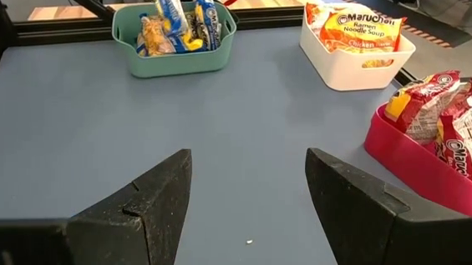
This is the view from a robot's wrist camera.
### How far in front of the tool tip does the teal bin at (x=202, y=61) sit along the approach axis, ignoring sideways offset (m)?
0.383

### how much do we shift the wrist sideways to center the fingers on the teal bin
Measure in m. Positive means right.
-0.056

